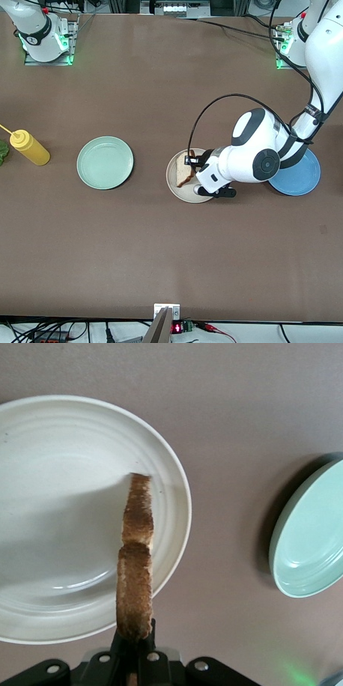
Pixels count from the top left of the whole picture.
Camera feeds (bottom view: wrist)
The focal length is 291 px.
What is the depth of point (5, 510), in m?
0.20
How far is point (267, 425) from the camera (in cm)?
27.9
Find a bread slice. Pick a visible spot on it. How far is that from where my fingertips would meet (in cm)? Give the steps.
Where the fingertips would meet: pixel (137, 636), depth ≈ 16.4 cm
Bread slice: pixel (136, 574), depth ≈ 14.0 cm
Forward = object depth − fingertip depth = 14.0 − 16.4 = -2.4 cm
Right of the fingertips ≈ 0.1 cm
Down from the fingertips ≈ -3.9 cm
Distance = √(forward² + right² + down²) = √((-2.4)² + 0.1² + (-3.9)²) = 4.6 cm
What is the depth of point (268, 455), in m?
0.29
